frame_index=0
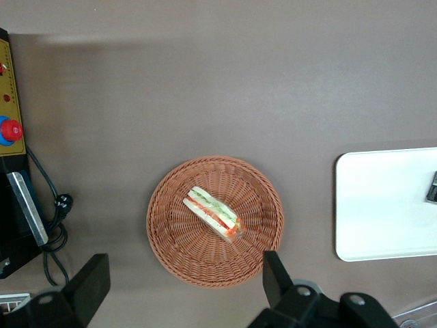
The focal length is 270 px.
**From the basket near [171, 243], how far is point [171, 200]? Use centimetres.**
9.8 cm

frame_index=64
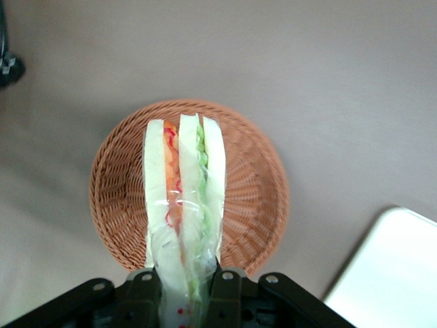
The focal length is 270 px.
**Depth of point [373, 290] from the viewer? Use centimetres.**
44.6 cm

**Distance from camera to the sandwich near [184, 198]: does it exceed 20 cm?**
nope

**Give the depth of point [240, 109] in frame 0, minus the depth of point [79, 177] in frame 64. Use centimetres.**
14.6 cm

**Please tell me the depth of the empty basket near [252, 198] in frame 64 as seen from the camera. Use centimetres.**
41.9 cm

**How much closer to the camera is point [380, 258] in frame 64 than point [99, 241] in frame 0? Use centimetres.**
18.8 cm

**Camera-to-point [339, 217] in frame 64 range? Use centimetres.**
42.9 cm

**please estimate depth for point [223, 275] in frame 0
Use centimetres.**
59.7 cm

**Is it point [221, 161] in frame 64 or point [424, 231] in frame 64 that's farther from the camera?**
point [424, 231] in frame 64

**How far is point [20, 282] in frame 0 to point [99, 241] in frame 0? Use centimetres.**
21.5 cm

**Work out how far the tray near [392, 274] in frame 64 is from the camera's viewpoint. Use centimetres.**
43.8 cm

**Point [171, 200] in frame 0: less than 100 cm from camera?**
yep

